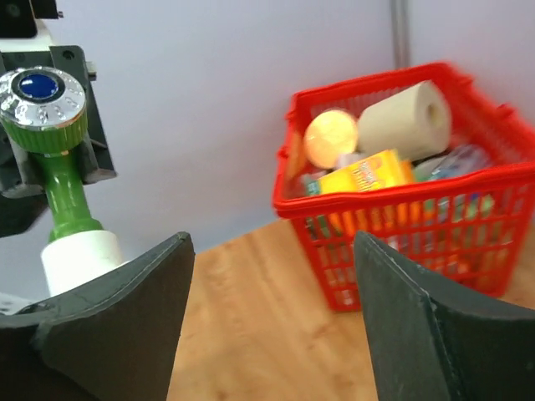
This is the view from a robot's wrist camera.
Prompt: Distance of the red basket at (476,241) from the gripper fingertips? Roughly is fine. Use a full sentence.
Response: Right now, the red basket is 39 centimeters from the gripper tips.

